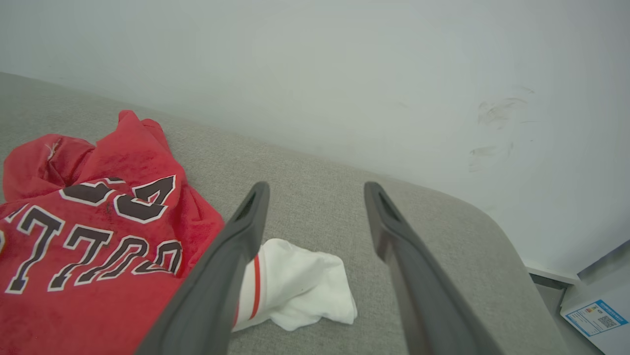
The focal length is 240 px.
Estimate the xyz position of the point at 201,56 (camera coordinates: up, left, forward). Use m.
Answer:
(0.259, 0.246, 0.519)

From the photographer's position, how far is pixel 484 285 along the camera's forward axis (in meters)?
0.273

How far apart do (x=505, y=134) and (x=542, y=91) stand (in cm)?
9.8

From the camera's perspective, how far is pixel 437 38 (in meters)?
0.420

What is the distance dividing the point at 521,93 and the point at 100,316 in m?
0.653

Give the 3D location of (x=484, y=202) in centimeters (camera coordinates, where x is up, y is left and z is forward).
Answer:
(-6.9, -42.9, 59.4)

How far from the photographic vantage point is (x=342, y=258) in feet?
0.829

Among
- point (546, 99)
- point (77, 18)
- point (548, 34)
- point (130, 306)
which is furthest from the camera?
point (77, 18)

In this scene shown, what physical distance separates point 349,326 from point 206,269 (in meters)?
0.182

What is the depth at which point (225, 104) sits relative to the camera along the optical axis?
0.575 m

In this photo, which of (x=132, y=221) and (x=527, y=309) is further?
(x=527, y=309)

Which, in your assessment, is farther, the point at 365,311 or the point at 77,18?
the point at 77,18

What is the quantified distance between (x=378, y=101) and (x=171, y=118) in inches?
15.60

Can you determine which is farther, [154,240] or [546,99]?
[546,99]

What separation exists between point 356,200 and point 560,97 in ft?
1.494

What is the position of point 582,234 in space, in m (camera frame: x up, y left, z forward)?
(-0.158, -0.709, 0.596)

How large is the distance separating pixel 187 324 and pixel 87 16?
0.777 m

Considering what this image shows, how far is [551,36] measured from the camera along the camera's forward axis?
381 mm

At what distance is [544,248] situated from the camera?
0.647 m

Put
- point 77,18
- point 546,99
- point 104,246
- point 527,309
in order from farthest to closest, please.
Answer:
point 77,18 → point 546,99 → point 527,309 → point 104,246

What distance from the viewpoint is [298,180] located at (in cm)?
33.7

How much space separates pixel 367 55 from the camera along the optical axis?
459mm

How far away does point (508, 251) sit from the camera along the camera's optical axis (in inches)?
13.38
